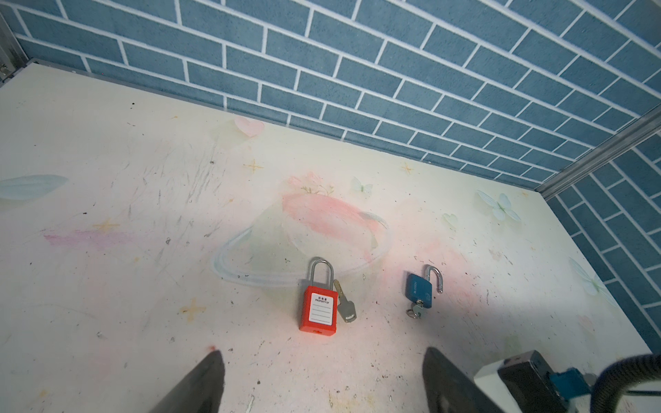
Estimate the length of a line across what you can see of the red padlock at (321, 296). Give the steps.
Real size ≈ 4.1 cm
Endpoints: (304, 294), (337, 298)
Size in pixels = √((337 - 304)² + (298 - 294)²) = 33 px
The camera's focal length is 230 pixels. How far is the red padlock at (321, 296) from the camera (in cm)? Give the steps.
Depth = focal length · real size / size in pixels = 230 · 4.1 / 33 = 28.6 cm
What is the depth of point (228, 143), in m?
0.385
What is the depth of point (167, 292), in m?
0.248
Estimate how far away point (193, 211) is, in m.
0.305
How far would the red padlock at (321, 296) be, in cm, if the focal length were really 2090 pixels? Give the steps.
Depth = focal length · real size / size in pixels = 2090 · 4.1 / 33 = 259.7 cm
